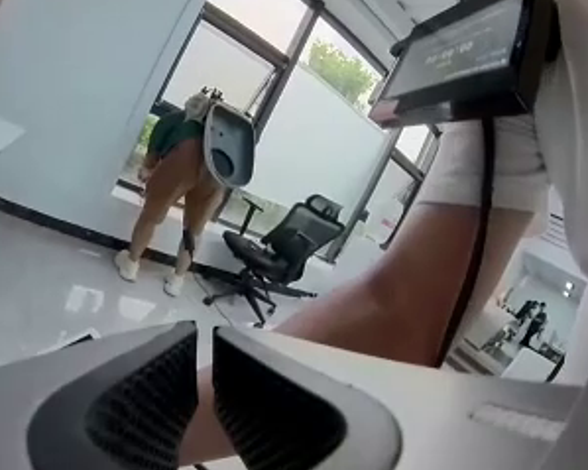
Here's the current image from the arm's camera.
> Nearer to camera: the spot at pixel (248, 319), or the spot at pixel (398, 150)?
The spot at pixel (248, 319).
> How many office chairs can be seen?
There is one office chair.
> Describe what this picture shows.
A tilted view of a bright room with large windows shows a black office chair, a person in a green top wearing a grey device on their back, and someone's arm close to the camera, with dark gripper jaws at the bottom.
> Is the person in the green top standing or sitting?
The person in the green top is standing.
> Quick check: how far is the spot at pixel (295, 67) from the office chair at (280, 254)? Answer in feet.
5.6 ft.
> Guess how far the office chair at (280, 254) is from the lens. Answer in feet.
8.1 ft.
